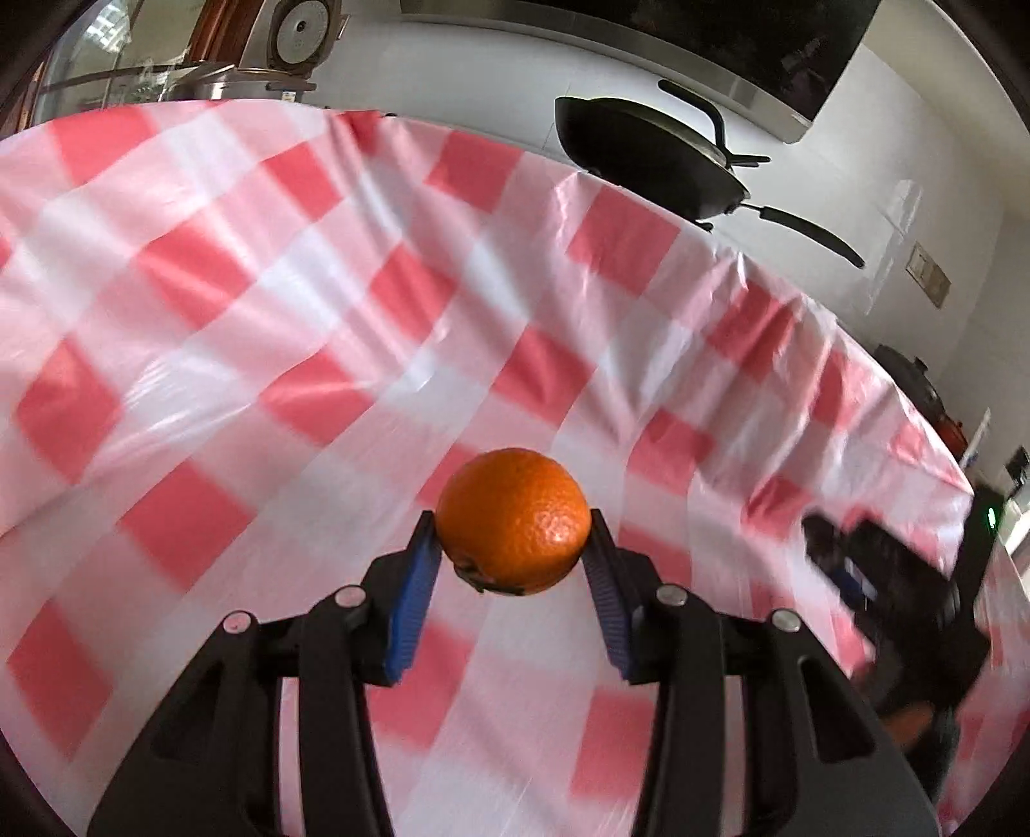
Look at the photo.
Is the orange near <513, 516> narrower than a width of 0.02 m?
No.
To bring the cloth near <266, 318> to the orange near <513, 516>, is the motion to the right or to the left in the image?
Right.
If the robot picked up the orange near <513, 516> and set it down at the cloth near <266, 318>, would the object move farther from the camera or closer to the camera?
Farther.
